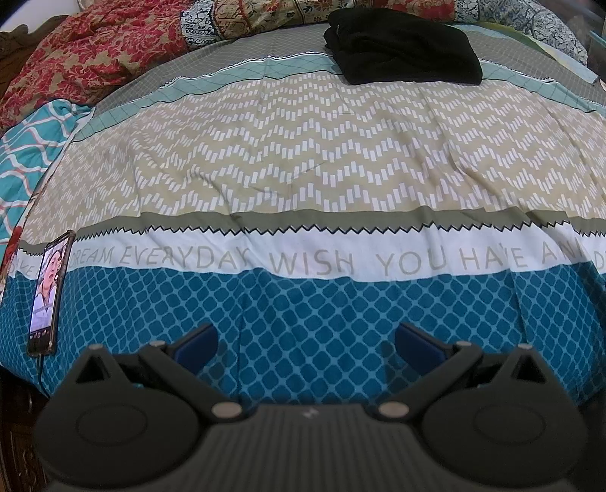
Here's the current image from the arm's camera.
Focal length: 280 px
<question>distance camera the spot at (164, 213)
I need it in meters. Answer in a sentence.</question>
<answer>Looking through the camera, the spot at (164, 213) is about 0.243 m away.</answer>
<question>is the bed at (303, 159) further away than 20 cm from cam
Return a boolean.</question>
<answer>True</answer>
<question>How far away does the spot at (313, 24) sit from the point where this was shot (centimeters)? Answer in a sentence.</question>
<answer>The camera sees the spot at (313, 24) at a depth of 47.1 cm.</answer>
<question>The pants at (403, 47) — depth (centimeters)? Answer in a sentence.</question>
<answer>The pants at (403, 47) appears at a camera distance of 30.3 cm.</answer>
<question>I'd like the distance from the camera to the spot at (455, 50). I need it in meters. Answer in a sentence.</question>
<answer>Looking through the camera, the spot at (455, 50) is about 0.288 m away.</answer>
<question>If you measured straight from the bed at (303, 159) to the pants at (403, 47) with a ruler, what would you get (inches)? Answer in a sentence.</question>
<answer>Taking depth into account, the bed at (303, 159) and the pants at (403, 47) are 10.0 in apart.</answer>
